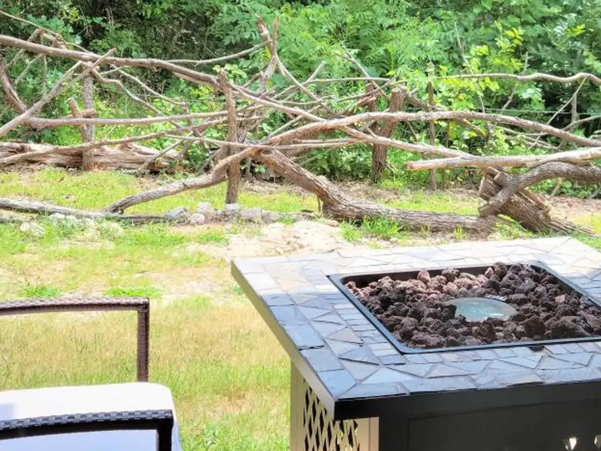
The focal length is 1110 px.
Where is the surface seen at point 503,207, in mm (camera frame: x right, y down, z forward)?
(955, -84, 5187)

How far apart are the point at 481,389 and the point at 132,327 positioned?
244cm

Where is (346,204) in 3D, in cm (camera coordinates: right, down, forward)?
(22, -10, 534)

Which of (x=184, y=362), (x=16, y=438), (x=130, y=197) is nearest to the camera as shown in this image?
(x=16, y=438)

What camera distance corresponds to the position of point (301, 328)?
234 cm

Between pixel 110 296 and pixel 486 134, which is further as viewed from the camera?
pixel 486 134

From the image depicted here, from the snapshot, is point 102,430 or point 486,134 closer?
point 102,430

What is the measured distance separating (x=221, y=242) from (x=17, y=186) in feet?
4.06

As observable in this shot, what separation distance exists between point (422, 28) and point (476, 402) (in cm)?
622

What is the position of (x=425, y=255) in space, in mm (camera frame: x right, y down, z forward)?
(323, 76, 2865)

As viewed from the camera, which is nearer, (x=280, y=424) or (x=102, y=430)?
(x=102, y=430)

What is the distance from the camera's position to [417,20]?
8.19 m

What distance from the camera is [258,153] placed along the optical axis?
17.6ft

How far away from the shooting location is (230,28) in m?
8.57

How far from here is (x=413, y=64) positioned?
7775mm

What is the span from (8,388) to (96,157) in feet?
6.87

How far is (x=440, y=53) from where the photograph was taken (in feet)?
25.7

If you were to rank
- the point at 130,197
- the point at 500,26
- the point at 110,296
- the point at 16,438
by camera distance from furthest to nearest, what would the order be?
the point at 500,26 → the point at 130,197 → the point at 110,296 → the point at 16,438

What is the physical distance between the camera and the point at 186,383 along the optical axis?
3908mm

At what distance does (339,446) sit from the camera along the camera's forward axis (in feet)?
7.86

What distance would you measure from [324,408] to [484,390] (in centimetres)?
36

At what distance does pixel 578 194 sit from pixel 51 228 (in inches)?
119

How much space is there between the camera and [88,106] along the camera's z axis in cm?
570
